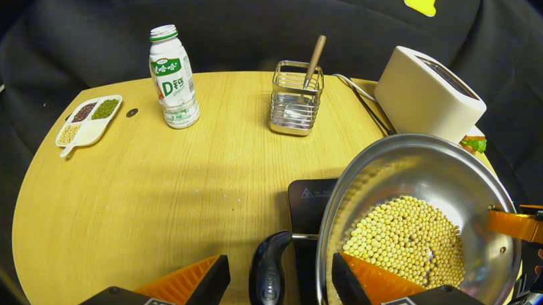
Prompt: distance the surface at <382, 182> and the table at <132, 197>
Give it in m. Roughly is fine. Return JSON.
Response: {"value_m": 0.33}

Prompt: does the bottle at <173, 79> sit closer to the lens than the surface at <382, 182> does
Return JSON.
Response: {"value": false}

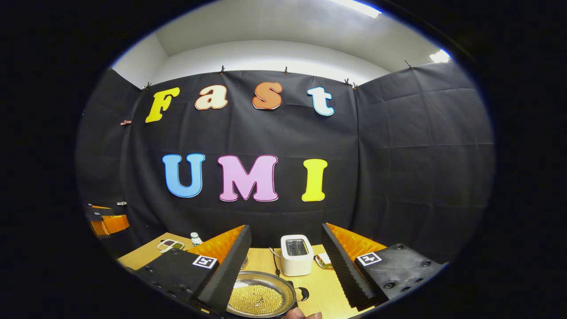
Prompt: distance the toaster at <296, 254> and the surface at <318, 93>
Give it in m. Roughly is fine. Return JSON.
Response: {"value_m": 1.20}

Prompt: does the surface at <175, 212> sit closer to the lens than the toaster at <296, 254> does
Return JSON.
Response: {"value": false}

